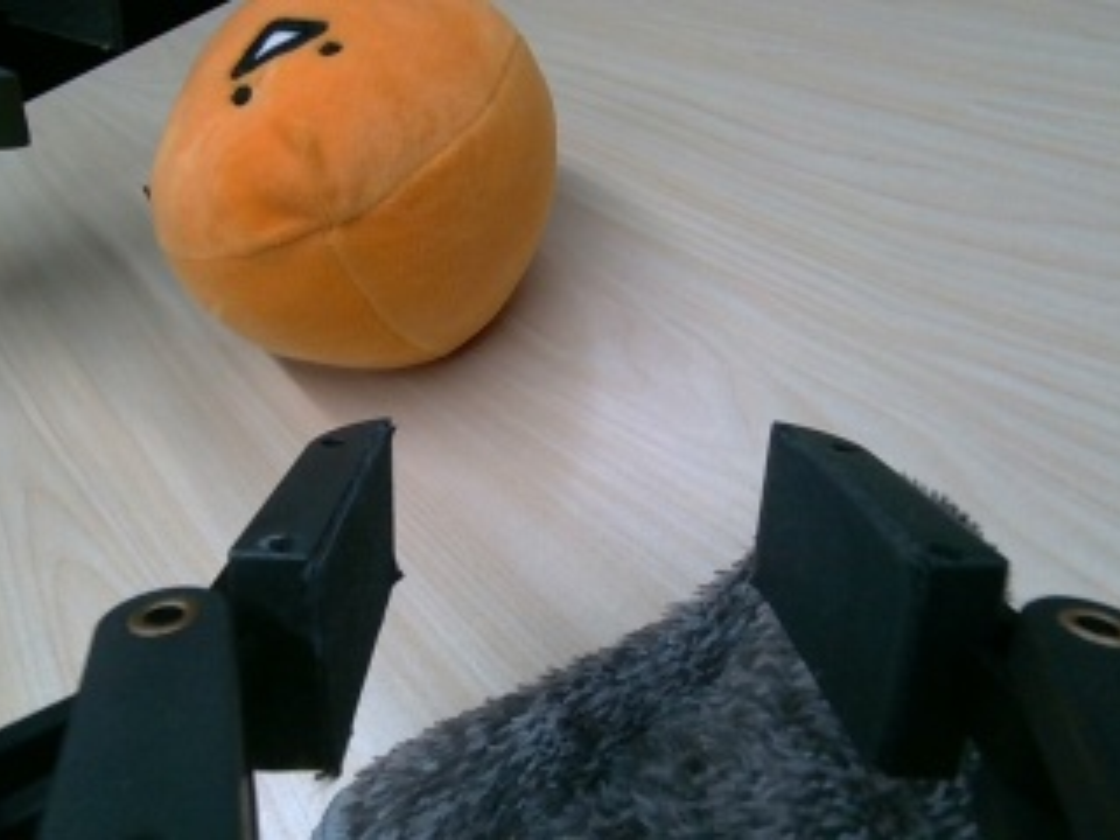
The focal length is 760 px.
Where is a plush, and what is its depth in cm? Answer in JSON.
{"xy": [348, 187], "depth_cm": 18.8}
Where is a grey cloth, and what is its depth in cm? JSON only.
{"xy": [673, 750], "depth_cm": 14.4}
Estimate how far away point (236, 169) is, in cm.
18.8
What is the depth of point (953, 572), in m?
0.066
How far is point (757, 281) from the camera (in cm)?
25.0
